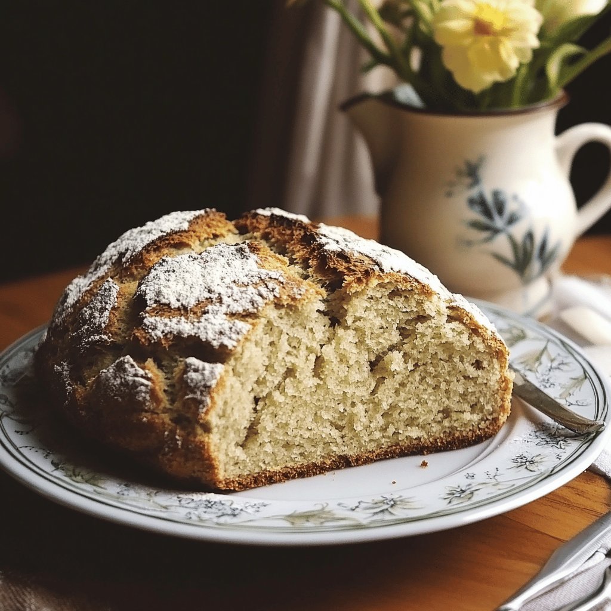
<question>Is the green leaf at [560, 64] or is the loaf of soda bread the farther one from the camera?</question>
<answer>the green leaf</answer>
<question>Estimate depth: the butter knife at [552, 407].</question>
<answer>roughly 48.9 cm</answer>
<question>How long is the loaf of soda bread at its longest point?</question>
<answer>roughly 19.1 cm</answer>
